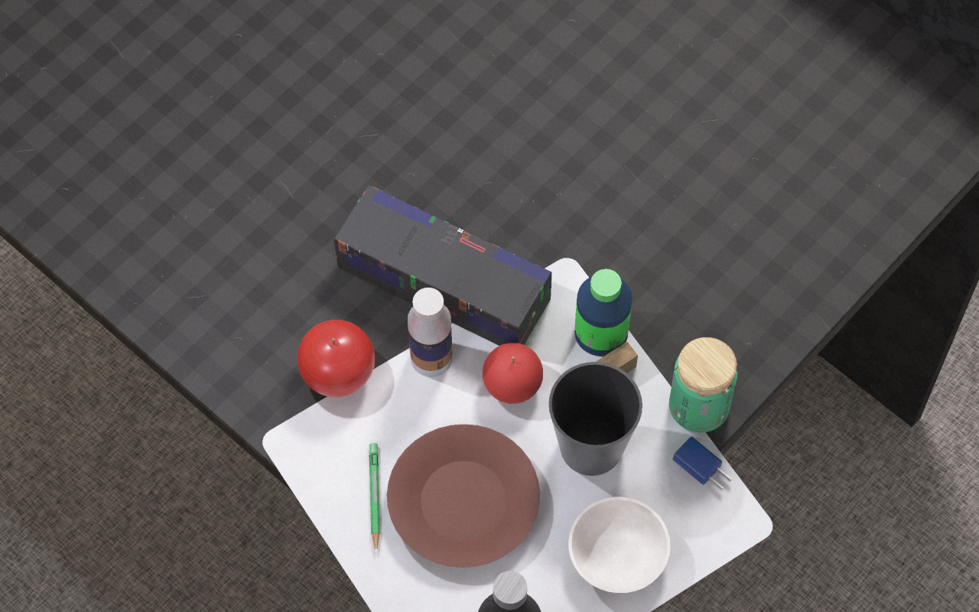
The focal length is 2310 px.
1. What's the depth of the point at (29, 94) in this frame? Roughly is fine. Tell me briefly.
It's about 8 ft away.
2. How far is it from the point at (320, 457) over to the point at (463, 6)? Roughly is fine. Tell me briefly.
About 2 ft.
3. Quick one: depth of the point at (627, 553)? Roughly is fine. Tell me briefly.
Estimated at 7 ft.
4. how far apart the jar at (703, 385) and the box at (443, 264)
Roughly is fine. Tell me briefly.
approx 1 ft
